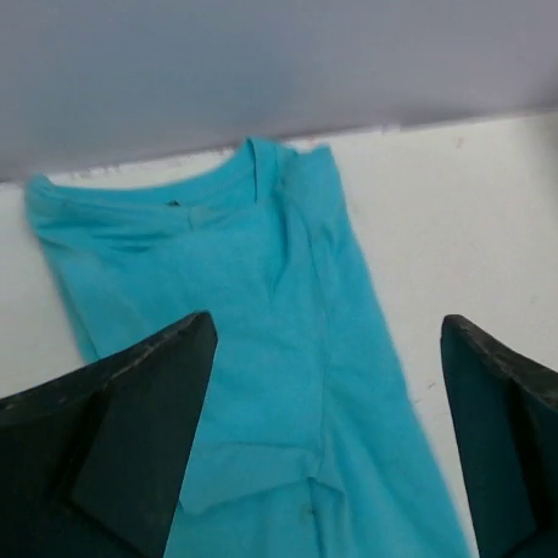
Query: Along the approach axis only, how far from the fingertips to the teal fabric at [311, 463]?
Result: 10 mm
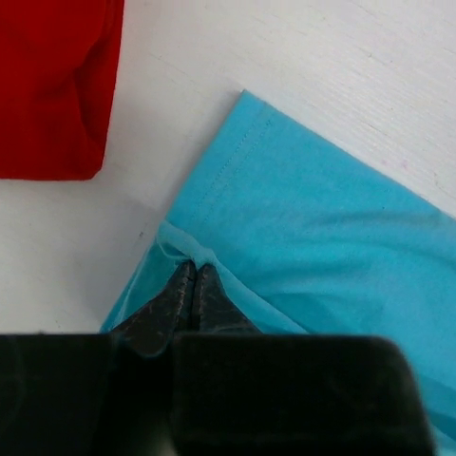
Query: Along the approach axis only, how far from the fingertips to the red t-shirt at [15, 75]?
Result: 61 mm
